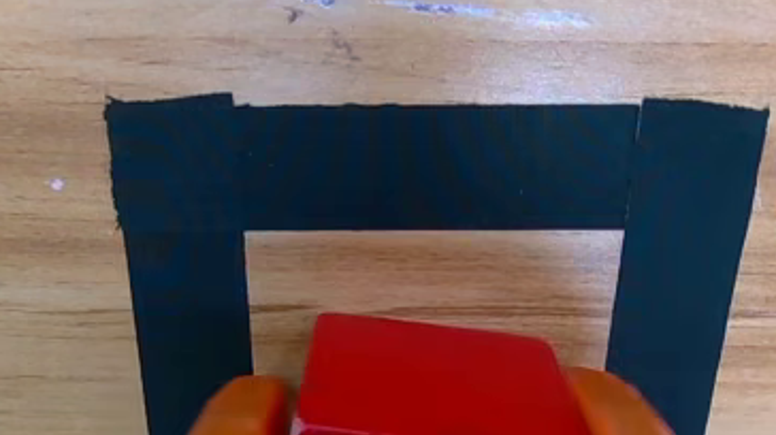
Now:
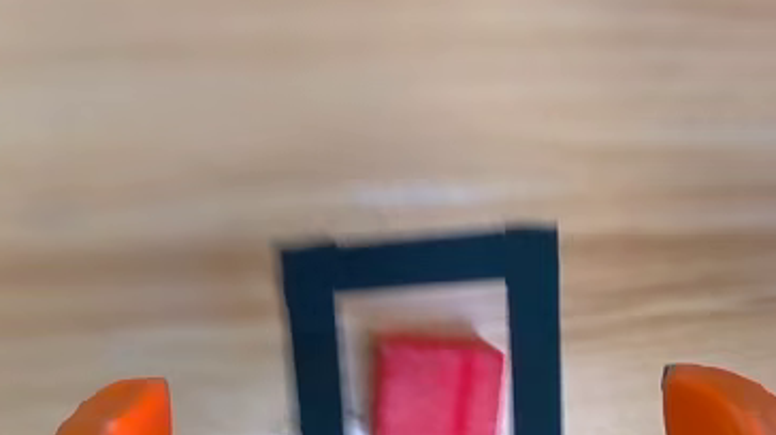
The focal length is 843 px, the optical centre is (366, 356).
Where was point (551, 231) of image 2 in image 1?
[755, 114]
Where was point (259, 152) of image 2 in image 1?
out of view
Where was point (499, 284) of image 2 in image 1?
[611, 230]
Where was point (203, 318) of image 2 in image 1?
out of view
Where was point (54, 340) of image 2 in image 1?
out of view
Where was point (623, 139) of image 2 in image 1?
out of view
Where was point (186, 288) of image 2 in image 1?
out of view
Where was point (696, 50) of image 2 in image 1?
out of view
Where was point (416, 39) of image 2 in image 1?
out of view
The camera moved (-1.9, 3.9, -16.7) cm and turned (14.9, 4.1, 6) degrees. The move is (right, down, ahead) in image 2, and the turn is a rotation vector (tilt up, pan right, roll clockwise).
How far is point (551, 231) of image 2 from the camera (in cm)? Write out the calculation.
Same point in image 1: (755, 114)
Lens distortion: small
Without the rotation = (755, 114) rotated by (-14.9, -4.1, -6) degrees = (655, 310)
Parallax in x = 655 - 551 = 104 px
Pixels from centre = 655 - 366 = 289 px
Depth = (focal length * move right - pixels from centre * move ahead) / parallax = (843 * (-1.9) - 289 * (-16.7)) / 104 = (-1601.7 - (-4826.3)) / 104 = 3224.6 / 104 = 31.0 cm
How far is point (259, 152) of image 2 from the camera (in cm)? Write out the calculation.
Same point in image 1: out of view, so can't triangulate
Estimated depth ≈ 29.3 cm
